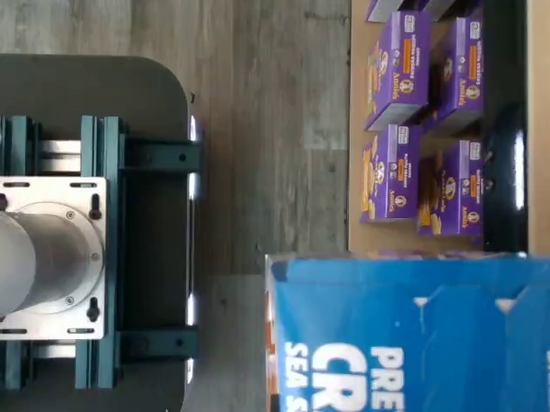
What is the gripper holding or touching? It seems to be holding a blue box with white lettering, though the gripper itself can't be seen.
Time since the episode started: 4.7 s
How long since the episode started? It has been 4.7 s since the episode started.
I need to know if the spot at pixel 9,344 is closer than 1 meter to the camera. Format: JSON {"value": true}
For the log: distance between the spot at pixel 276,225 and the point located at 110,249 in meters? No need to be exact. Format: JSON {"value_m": 0.45}
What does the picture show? A top-down view shows a large blue box in the foreground, purple boxes in a brown container, and a metal robot mount on a dark surface, above a grey wood-look floor.
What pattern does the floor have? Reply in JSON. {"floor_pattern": "wood grain planks"}
